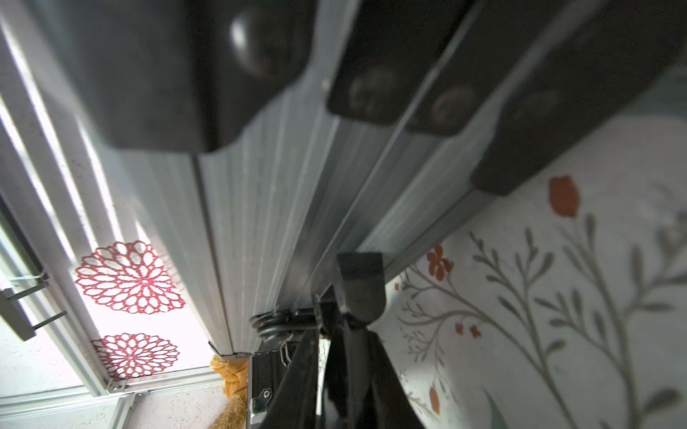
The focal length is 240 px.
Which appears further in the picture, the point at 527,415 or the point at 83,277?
the point at 83,277

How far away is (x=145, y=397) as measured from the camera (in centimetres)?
65.5

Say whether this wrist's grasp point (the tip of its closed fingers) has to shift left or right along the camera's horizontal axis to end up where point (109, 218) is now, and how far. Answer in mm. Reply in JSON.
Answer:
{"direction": "left", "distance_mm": 386}

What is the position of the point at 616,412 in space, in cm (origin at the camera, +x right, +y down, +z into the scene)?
(5.7, 3.9, 5.0)

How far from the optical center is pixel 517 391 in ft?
0.223

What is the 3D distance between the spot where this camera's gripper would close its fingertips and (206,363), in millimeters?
814

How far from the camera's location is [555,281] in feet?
0.198

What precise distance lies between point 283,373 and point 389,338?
0.217 meters

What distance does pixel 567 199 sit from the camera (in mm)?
59

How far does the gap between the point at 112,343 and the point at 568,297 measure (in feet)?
2.714

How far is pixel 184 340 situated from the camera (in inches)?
24.62

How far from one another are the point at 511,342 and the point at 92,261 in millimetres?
621

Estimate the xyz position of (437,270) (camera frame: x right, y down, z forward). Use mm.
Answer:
(40, 23, 98)

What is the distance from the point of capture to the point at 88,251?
0.422m

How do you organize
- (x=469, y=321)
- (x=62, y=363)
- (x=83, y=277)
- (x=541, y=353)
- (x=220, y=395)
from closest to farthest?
1. (x=541, y=353)
2. (x=469, y=321)
3. (x=83, y=277)
4. (x=62, y=363)
5. (x=220, y=395)

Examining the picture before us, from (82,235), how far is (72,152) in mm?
148

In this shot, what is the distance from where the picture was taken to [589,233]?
55 millimetres

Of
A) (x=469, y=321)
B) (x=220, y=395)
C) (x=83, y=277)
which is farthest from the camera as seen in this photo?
(x=220, y=395)

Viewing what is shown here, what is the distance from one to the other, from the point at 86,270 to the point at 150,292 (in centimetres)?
11.2

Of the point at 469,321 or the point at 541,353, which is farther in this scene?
the point at 469,321

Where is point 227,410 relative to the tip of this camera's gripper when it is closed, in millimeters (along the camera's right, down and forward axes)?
(-232, 333, 397)

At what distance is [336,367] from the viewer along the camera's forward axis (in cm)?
7.9

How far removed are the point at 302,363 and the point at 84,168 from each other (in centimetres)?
46.6

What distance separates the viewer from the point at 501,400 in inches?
2.84

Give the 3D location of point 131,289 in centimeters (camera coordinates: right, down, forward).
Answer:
(-43.0, 15.2, 49.2)

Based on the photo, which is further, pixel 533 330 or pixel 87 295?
pixel 87 295

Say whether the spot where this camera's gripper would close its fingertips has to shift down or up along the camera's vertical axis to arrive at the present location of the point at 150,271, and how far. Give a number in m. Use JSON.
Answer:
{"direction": "down", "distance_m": 0.065}
